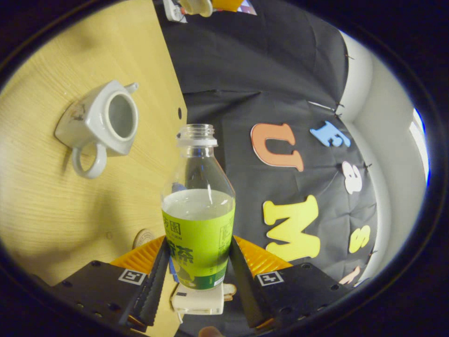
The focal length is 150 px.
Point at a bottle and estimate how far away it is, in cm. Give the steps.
Location: (198, 193)
Opposite edges: (162, 206), (234, 206)
Span in pixels = 234 - 162 = 72 px
True span ≈ 5.3 cm
Distance = focal length × true span / span in pixels = 150 × 5.3 / 72 = 11.0 cm
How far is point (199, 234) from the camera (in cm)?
9.6
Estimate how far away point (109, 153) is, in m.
0.119
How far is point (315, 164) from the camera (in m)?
0.648
